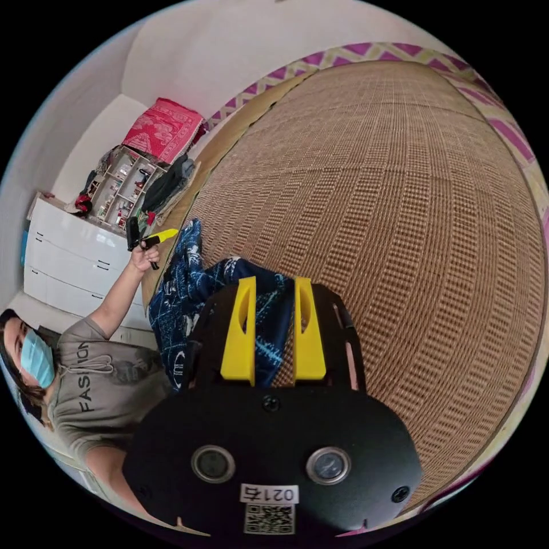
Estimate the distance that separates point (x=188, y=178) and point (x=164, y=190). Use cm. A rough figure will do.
14 centimeters.
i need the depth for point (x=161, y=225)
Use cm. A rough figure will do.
72 centimeters.
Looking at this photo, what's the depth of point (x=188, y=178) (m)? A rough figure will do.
0.68 meters.
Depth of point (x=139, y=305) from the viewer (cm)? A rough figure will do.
199 centimeters.
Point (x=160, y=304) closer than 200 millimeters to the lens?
No.
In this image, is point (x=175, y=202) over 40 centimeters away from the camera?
Yes.
